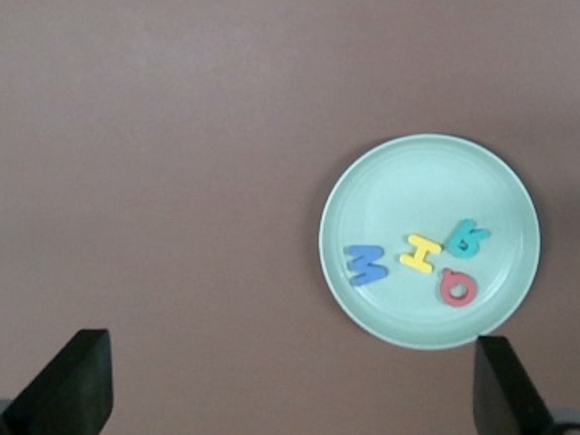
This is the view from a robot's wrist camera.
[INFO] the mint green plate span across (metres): 0.199
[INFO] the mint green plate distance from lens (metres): 0.578
